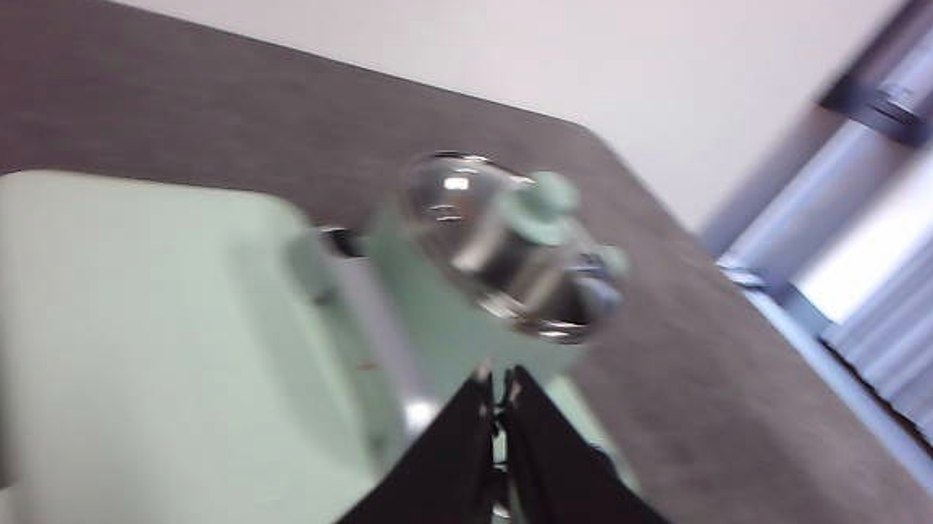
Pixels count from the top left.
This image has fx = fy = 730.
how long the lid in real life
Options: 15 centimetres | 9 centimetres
15 centimetres
